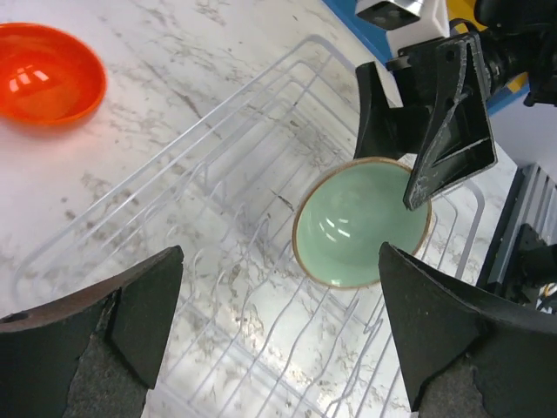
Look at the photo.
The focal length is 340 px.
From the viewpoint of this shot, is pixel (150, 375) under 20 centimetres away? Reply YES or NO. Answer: YES.
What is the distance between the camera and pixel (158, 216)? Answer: 36.6 centimetres.
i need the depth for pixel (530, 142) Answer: 75.7 centimetres.
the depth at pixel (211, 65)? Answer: 47.2 centimetres.
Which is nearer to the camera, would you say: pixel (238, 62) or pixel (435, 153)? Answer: Pixel (435, 153).
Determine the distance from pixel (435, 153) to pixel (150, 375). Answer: 23.7 centimetres.
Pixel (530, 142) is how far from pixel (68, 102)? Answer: 87.8 centimetres.
